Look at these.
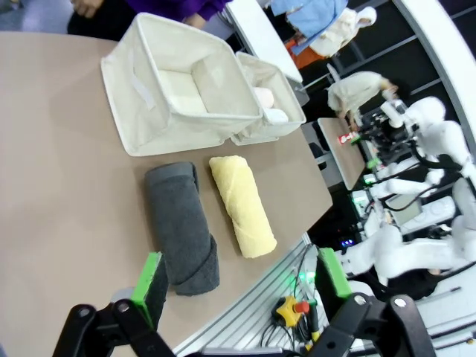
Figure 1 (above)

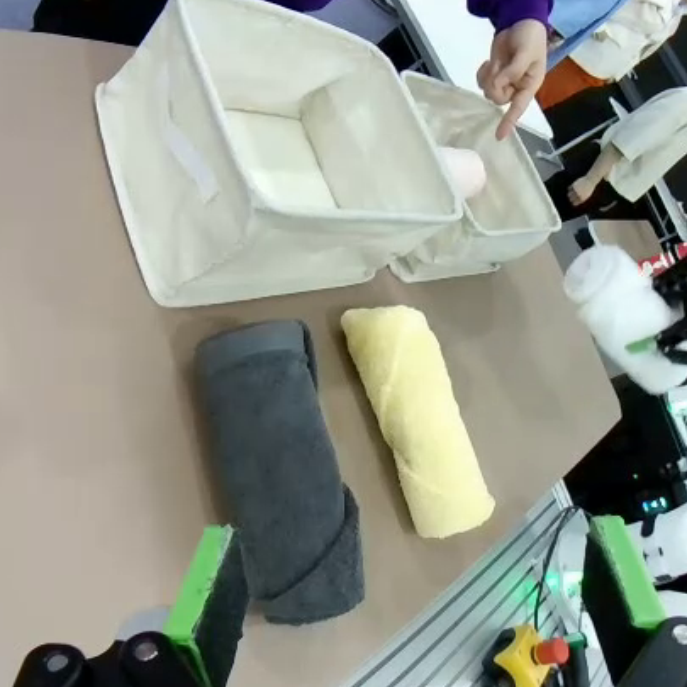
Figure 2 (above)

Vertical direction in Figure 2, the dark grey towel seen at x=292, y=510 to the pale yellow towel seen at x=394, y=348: up.
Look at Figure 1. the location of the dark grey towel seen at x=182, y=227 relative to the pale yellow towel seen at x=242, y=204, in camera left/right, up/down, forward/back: 9.0 cm left, 2.4 cm down and 15.0 cm back
